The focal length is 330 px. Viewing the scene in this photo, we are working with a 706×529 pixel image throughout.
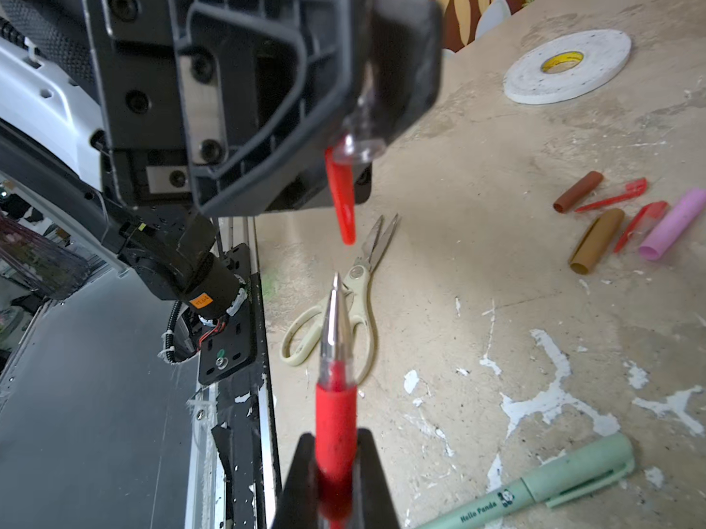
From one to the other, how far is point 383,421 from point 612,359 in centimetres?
15.5

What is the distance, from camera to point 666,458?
18.5 centimetres

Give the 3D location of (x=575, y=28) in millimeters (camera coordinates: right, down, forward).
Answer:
(291, -292, 460)

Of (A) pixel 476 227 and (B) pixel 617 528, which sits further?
(A) pixel 476 227

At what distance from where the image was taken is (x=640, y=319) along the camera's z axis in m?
0.228

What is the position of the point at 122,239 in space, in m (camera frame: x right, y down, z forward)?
(-0.214, -0.022, 0.285)

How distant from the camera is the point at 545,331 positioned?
0.807ft

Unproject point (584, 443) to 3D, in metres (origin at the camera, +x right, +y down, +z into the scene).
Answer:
(0.133, 0.097, 0.201)

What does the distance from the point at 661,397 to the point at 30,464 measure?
64.9cm

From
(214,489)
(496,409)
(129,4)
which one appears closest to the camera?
(129,4)

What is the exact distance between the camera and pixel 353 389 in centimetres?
7.7

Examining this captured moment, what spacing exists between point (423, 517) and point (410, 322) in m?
0.133

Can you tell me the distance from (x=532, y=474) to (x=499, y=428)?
1.23 inches

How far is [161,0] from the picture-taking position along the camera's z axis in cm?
9.0

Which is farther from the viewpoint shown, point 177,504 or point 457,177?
point 457,177

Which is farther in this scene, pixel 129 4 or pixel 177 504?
pixel 177 504

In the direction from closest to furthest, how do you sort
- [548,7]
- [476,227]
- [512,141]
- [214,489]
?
[214,489] → [476,227] → [512,141] → [548,7]

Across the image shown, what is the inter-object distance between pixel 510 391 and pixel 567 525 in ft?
0.228

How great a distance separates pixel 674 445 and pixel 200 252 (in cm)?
37.5

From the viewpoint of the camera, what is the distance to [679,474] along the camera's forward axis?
0.180m

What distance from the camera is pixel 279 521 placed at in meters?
0.063

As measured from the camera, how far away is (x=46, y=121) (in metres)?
0.193

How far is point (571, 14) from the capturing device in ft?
1.590
